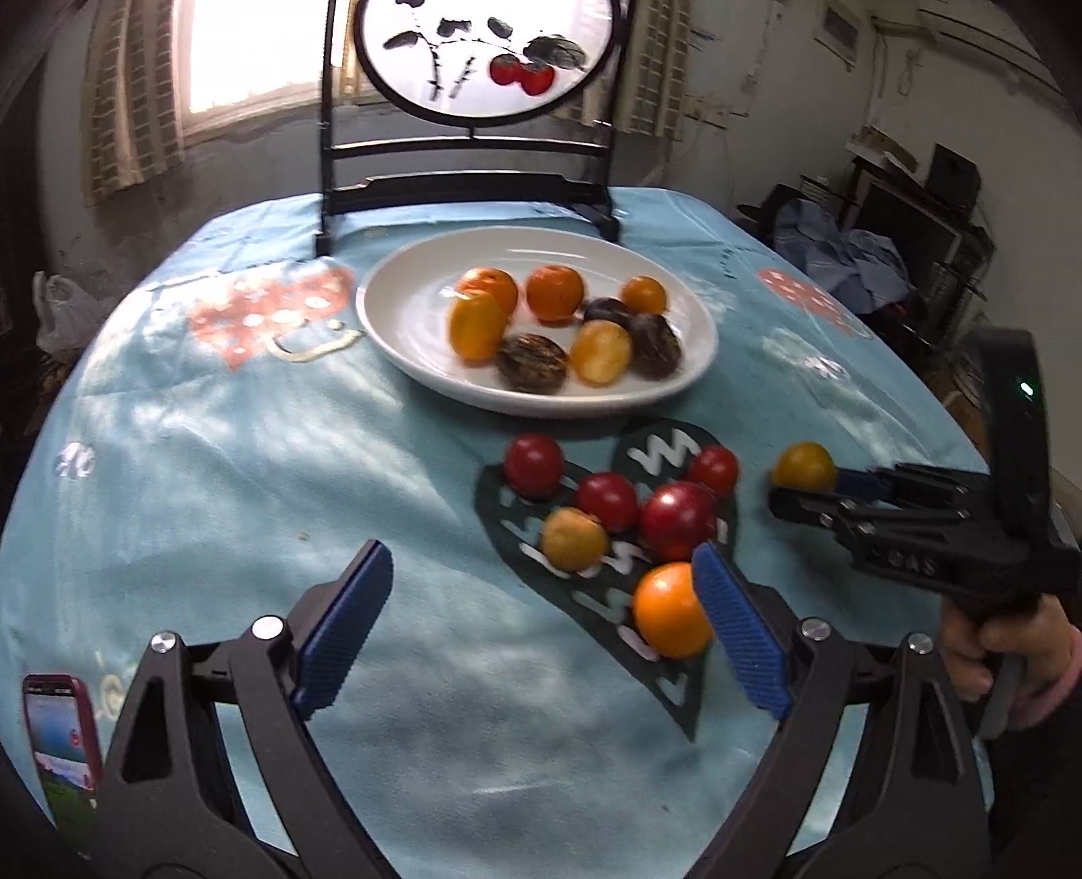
[request] The small yellow fruit at column 573, row 538 — how wide is it in reality?
(a) 0.8 cm (b) 1.5 cm (c) 2.8 cm
[reply] c
[request] Could you estimate how far the white plate is from the camera?
(a) 100.3 cm (b) 66.4 cm (c) 43.9 cm (d) 29.0 cm
[reply] d
